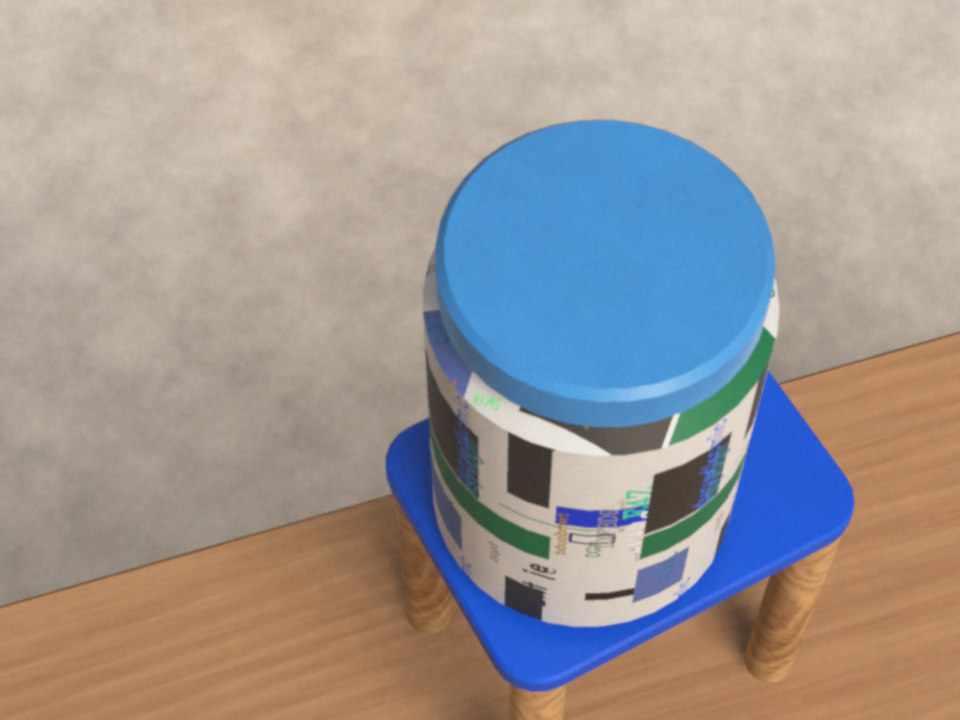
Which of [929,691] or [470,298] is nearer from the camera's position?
[470,298]

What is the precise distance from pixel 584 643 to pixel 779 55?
1105mm

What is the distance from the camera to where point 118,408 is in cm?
135.3

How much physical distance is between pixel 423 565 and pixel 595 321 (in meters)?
0.19

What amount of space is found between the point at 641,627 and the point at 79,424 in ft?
3.02

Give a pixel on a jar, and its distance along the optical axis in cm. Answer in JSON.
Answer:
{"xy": [594, 366], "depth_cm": 38.9}

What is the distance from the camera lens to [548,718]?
0.51m

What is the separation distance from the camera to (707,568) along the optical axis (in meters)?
0.50

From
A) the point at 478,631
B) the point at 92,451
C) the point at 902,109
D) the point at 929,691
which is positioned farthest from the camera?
the point at 902,109

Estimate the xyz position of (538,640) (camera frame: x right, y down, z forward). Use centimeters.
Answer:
(1.5, 7.4, 48.8)

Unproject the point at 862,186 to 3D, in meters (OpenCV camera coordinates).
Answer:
(0.300, -0.136, 1.453)

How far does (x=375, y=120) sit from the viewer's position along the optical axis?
148.8cm

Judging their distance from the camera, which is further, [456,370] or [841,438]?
[841,438]

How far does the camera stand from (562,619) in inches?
18.93

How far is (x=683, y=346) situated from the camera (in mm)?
392

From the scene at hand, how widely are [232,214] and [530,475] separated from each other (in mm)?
1054

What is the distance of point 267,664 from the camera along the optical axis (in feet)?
1.99

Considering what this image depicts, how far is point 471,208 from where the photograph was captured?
0.41 metres
